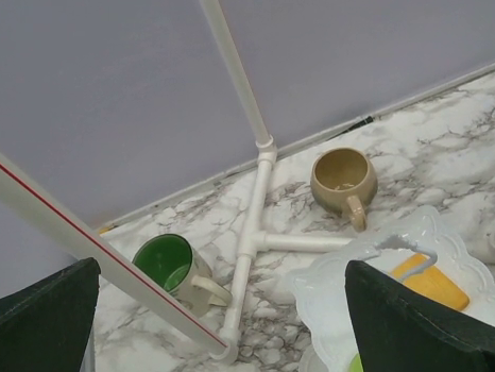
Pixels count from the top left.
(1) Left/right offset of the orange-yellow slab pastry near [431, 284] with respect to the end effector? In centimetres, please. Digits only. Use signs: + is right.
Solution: 15.8
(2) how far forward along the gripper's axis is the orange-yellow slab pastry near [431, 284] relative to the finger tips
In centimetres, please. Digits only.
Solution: 8.7
